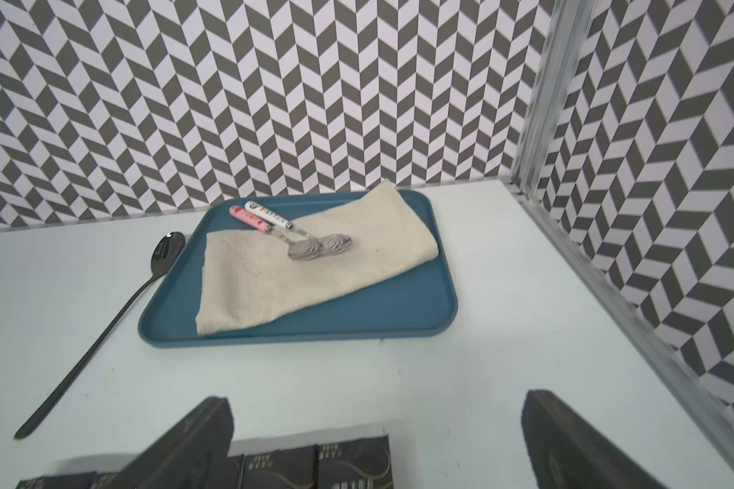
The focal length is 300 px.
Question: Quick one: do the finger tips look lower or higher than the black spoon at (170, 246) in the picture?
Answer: lower

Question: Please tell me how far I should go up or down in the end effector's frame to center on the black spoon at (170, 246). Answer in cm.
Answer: 10 down

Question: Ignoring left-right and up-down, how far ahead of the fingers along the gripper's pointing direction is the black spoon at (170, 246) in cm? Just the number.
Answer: 26

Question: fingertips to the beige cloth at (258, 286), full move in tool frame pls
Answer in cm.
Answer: 10 to the left, 10 down and 19 forward

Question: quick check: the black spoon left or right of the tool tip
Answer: left

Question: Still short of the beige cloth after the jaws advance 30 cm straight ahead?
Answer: no

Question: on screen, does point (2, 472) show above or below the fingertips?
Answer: below

